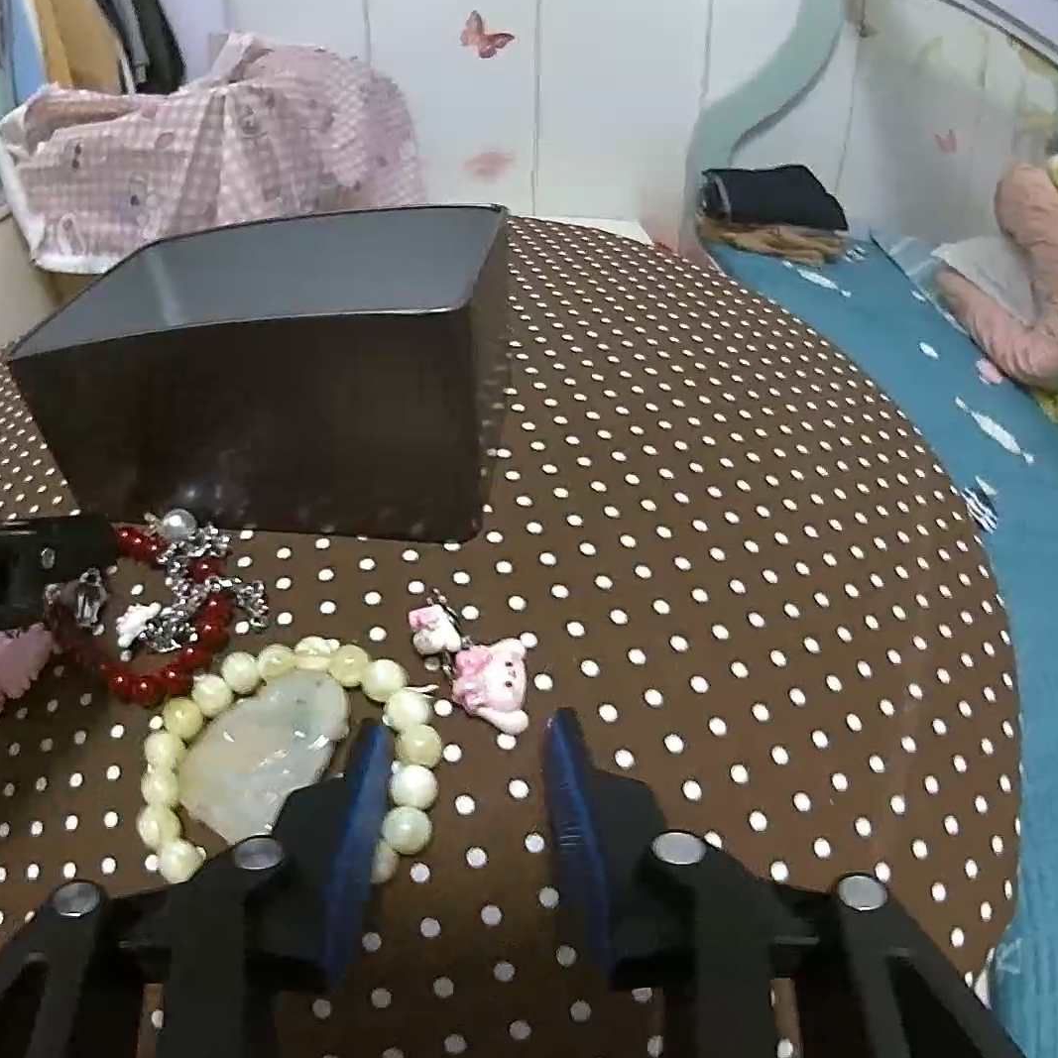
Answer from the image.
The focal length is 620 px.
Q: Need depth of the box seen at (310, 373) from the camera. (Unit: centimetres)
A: 13.4 cm
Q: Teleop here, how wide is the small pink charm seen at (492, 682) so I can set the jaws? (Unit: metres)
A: 0.016 m
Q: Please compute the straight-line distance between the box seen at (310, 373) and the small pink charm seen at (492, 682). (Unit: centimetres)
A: 8.2 cm
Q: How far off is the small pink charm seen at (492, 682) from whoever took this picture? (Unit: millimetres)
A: 135 mm
